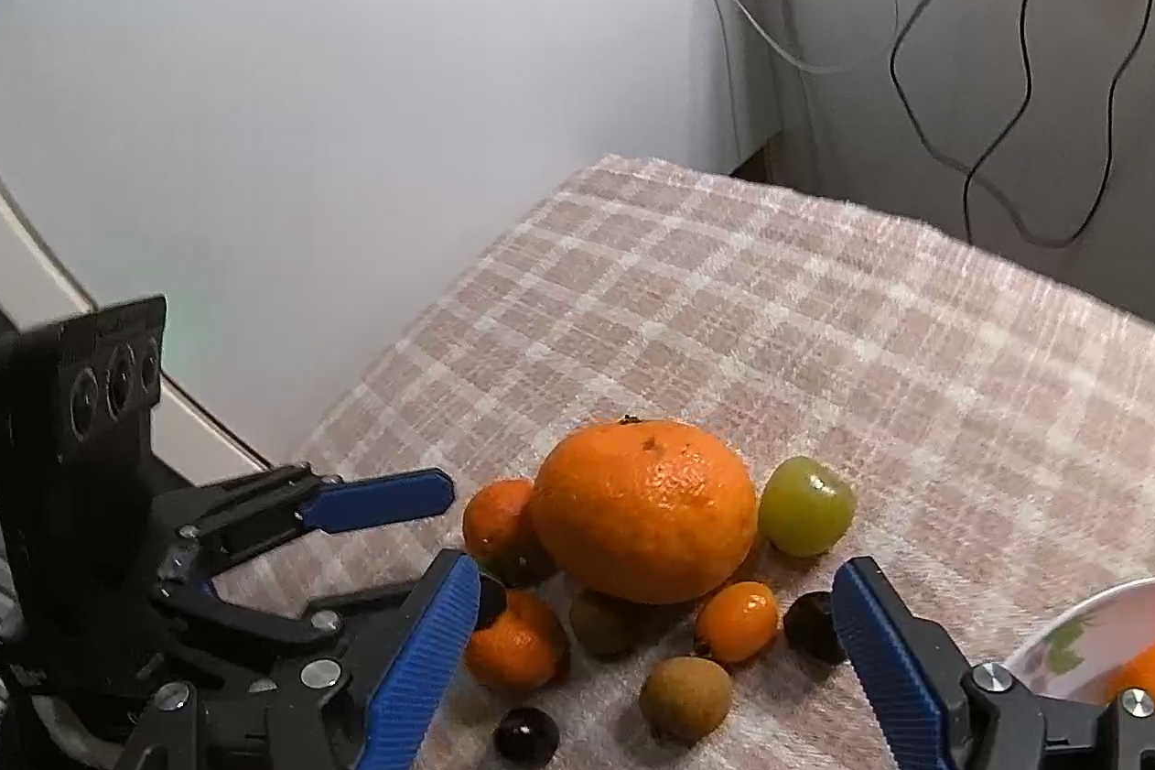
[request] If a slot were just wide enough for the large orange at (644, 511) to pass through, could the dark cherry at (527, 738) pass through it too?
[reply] yes
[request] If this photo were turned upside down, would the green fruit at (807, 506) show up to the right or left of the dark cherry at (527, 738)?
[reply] left
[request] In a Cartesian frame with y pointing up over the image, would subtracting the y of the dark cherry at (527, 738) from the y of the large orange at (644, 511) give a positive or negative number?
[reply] positive
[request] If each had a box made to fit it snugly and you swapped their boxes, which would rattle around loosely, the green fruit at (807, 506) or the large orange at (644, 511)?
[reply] the green fruit
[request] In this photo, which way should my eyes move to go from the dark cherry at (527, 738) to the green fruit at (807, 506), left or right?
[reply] right
